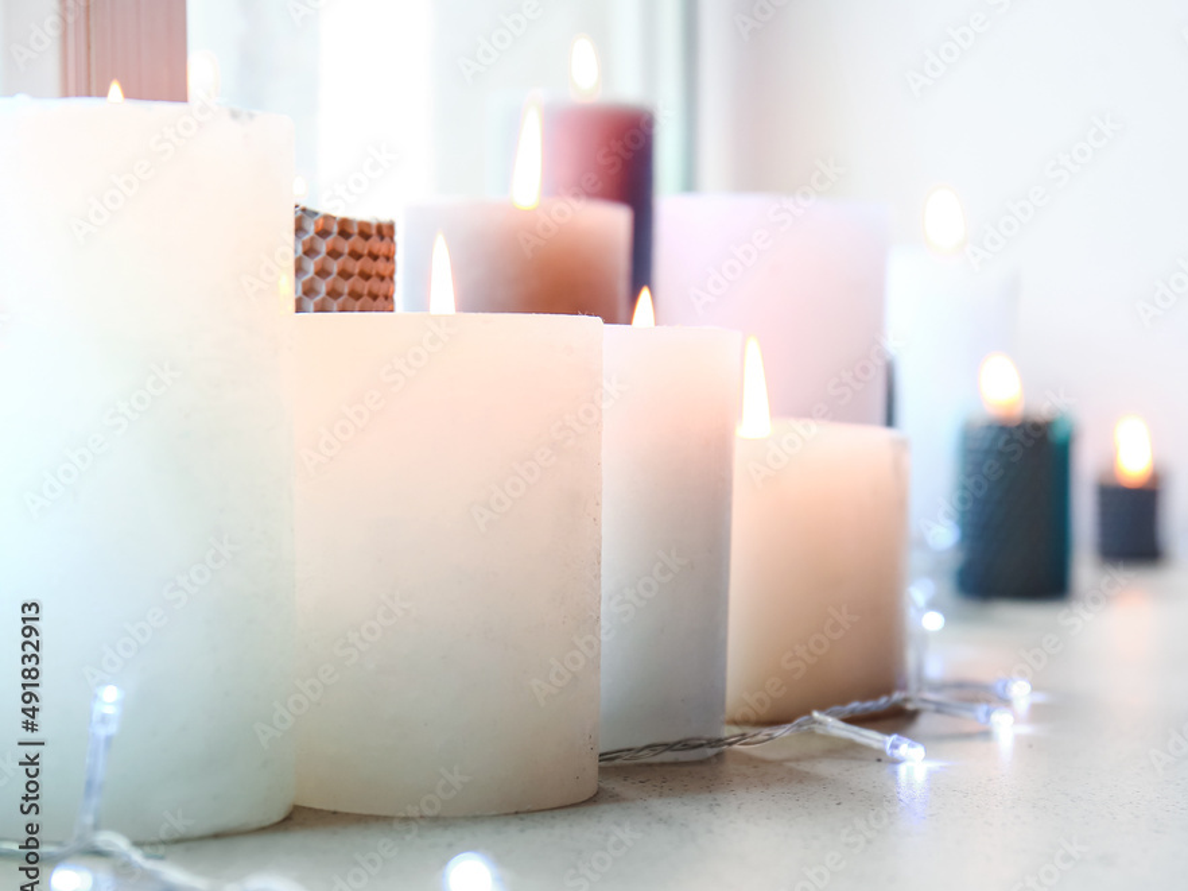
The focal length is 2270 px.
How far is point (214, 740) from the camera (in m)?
0.51
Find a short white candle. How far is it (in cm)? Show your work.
Pixel: (447, 564)
Edges: (447, 317), (447, 814)
Size in the image = 814 − 317 = 497 px
Physical size ≈ 11.6 cm
Distance from the camera = focal length × physical size / size in the image = 2270 × 11.6 / 497 = 53.0 cm
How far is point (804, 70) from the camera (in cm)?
120.2
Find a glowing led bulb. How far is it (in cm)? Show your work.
Pixel: (869, 738)
Edges: (811, 717), (924, 755)
Size in the image = √((924 − 811)² + (755 − 717)²) = 119 px
Physical size ≈ 3.1 cm
Distance from the camera = focal length × physical size / size in the image = 2270 × 3.1 / 119 = 59.1 cm
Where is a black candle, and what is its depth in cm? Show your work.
Pixel: (1014, 498)
Edges: (1006, 357), (1017, 597)
Size in the image = √((1017 − 1006)² + (597 − 357)²) = 240 px
Physical size ≈ 9.4 cm
Distance from the camera = focal length × physical size / size in the image = 2270 × 9.4 / 240 = 88.9 cm
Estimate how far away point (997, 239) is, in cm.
116.5
